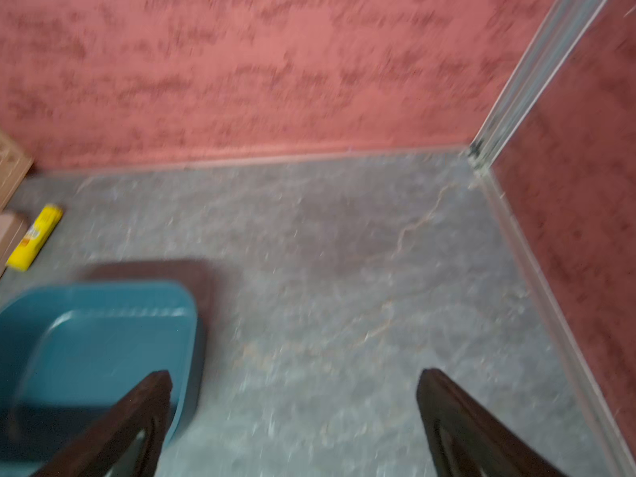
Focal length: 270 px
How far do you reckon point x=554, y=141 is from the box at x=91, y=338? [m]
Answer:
0.662
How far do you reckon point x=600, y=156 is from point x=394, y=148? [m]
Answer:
0.264
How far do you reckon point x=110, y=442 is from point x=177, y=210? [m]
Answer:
0.415
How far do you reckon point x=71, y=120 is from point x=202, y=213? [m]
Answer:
0.281
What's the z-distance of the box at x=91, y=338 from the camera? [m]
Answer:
0.319
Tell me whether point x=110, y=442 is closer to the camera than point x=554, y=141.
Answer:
yes
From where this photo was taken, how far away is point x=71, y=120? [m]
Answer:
0.415
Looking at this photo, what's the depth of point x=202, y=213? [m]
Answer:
0.421
